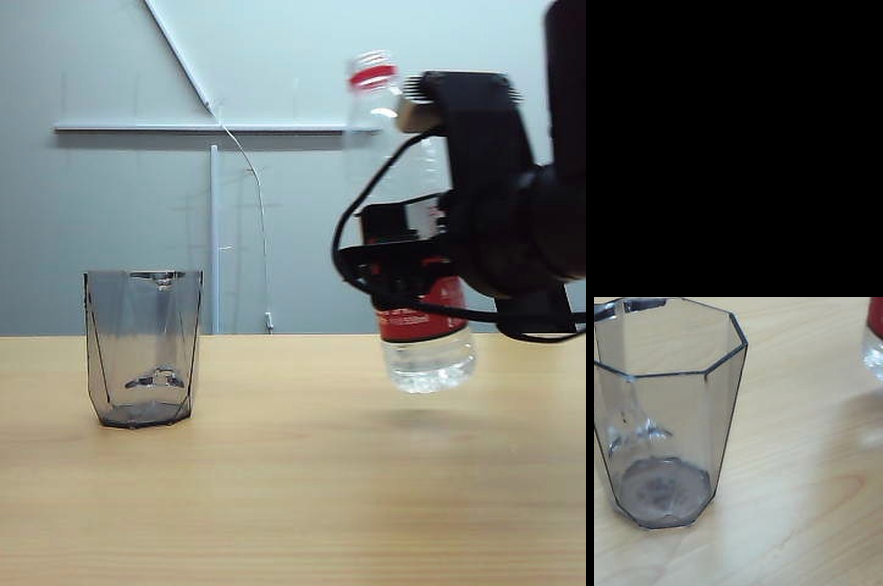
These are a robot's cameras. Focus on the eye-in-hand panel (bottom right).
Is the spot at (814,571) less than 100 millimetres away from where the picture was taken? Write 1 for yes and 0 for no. 0
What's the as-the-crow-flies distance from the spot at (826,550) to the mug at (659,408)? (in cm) They're about 11.9 centimetres apart.
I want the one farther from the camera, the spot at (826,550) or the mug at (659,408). I'd go with the spot at (826,550).
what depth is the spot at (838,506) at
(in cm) That's 28.2 centimetres.
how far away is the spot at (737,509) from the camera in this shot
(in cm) Depth: 27.2 centimetres.
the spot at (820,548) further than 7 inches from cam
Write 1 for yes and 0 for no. 1
